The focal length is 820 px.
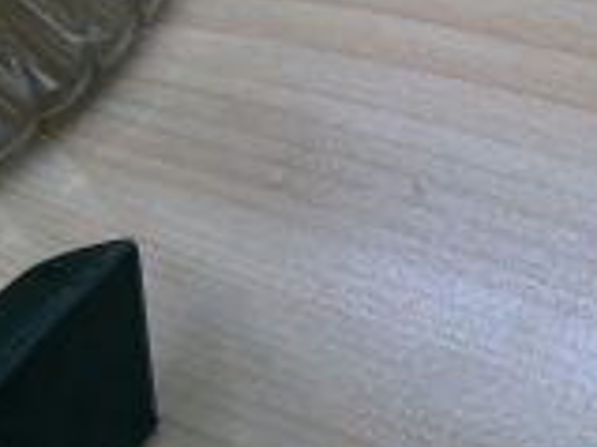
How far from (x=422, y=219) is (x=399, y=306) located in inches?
0.52

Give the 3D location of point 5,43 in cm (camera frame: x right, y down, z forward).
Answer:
(-3.8, -2.4, 11.5)

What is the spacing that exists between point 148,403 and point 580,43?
0.082m

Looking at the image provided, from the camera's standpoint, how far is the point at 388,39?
0.419 ft

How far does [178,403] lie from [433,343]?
3.2 centimetres

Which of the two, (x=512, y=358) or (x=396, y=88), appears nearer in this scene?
(x=512, y=358)

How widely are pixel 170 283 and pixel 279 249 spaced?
15 millimetres

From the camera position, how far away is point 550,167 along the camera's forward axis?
0.113 meters

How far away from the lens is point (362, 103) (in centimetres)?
12.2

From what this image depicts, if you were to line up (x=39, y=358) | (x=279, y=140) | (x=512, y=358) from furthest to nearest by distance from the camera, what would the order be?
(x=279, y=140) > (x=512, y=358) > (x=39, y=358)

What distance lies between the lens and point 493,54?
12.4 centimetres

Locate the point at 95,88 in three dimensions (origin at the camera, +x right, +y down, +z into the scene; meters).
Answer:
(-0.030, -0.021, 0.130)

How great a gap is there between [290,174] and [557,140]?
39 millimetres

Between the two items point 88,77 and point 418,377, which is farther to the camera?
point 88,77

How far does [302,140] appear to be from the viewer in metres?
0.120

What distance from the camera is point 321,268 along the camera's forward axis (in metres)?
0.110

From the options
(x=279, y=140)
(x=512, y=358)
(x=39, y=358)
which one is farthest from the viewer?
(x=279, y=140)

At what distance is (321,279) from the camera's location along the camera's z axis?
0.357ft

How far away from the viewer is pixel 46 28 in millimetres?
118

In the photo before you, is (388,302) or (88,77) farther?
(88,77)

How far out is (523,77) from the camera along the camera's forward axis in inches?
4.77

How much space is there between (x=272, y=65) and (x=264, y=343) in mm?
46

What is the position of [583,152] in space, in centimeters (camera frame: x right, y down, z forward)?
(4.1, -1.0, 11.3)
